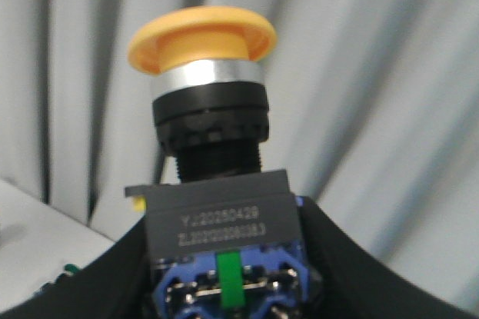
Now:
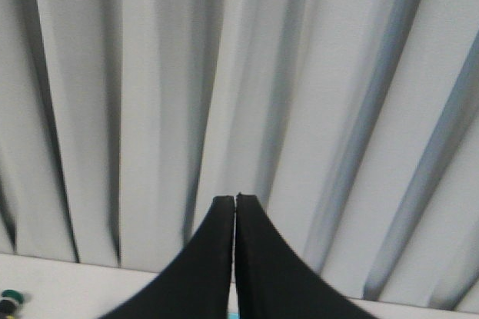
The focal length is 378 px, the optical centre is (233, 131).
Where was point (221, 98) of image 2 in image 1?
[380, 133]
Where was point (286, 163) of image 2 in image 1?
[431, 237]
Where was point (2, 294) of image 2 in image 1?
[67, 265]
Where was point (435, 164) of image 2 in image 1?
out of view
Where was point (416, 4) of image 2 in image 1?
out of view
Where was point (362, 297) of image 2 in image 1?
out of view
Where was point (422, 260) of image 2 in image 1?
out of view
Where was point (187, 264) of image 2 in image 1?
on the gripper
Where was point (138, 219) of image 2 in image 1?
hidden
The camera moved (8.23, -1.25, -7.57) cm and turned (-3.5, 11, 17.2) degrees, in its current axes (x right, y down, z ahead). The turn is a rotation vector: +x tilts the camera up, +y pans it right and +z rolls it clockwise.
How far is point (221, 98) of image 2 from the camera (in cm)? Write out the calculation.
Match in image 1: (380, 133)
Lens distortion: small
Corrected for the turn = (380, 133) rotated by (3.5, -11, -17.2) degrees = (294, 80)
Parallax in x = 294 - 221 = 73 px
Pixels from centre = 294 - 233 = 61 px
Depth = (focal length × move right - pixels from centre × move ahead) / parallax = (378 × 8.23 - 61 × (-7.57)) / 73 = (3110.94 - (-461.77)) / 73 = 3572.71 / 73 = 48.9 cm
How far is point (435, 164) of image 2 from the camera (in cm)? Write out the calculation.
Match in image 1: out of view, so can't triangulate
Estimated depth ≈ 55.8 cm
